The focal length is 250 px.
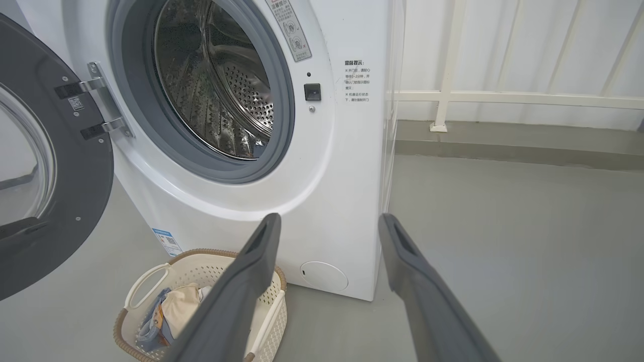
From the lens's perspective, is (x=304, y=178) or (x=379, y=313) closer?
(x=304, y=178)

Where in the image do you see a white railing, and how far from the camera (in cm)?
(503, 95), 92.1 cm

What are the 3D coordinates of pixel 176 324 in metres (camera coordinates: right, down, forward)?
(-0.263, 0.265, 0.448)

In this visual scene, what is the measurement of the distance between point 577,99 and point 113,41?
1315 mm

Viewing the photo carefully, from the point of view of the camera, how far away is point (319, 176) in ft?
1.205

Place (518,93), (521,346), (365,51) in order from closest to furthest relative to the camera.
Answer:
(365,51)
(521,346)
(518,93)

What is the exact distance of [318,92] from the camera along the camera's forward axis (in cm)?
31.3

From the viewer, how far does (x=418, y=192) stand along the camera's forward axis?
2.771 feet

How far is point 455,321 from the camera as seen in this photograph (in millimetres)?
59

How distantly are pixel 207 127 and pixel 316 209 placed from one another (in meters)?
0.360

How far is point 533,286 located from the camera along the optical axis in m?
0.522

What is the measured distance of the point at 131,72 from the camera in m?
0.398

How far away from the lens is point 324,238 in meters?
0.437

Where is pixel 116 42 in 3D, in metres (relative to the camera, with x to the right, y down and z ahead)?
(-0.303, -0.203, 0.359)

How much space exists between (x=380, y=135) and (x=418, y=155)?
2.758ft

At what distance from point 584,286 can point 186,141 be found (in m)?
0.885

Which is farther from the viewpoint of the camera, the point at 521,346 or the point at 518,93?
the point at 518,93

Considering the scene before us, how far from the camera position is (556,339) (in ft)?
1.408
